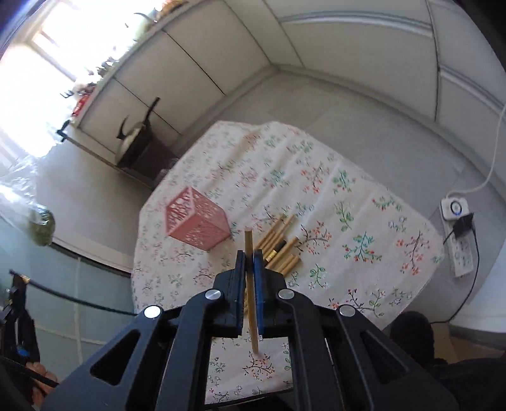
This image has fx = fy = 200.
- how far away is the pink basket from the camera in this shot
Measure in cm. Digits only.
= 30
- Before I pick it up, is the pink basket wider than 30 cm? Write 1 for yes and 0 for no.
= 0
